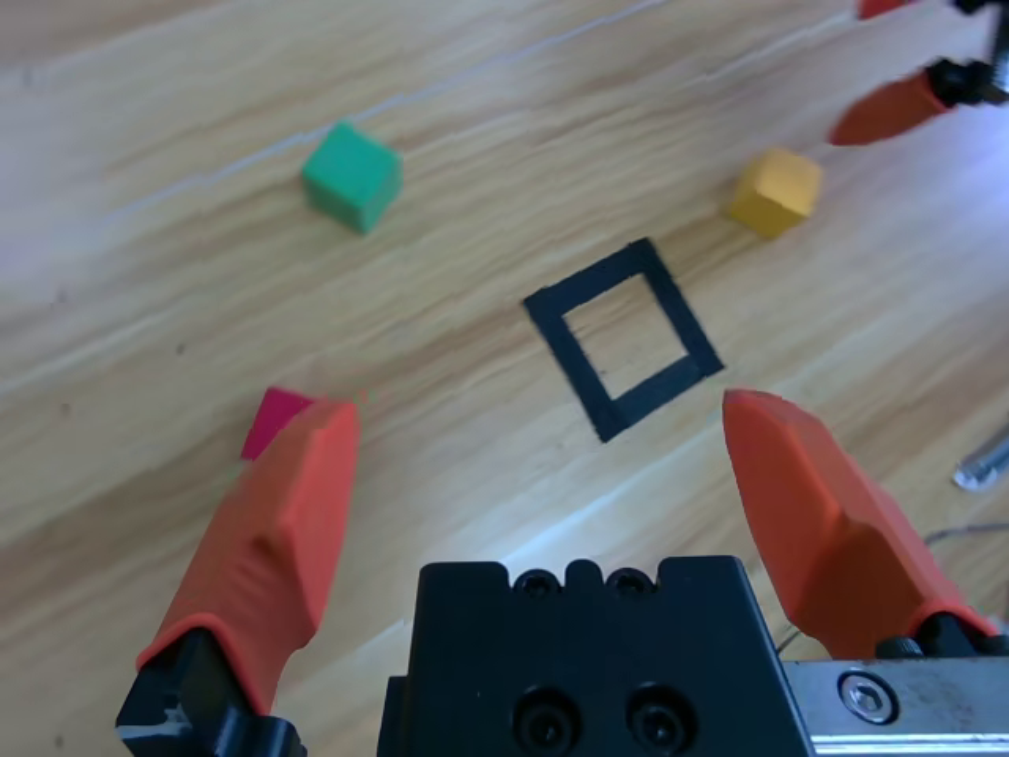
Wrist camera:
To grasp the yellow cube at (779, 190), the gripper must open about 5.1 cm.
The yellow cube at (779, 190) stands 3.8 cm high.
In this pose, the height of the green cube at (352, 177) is 4.0 cm.
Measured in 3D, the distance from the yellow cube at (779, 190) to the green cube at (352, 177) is 26.7 cm.
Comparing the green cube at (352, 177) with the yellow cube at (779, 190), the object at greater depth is the yellow cube.
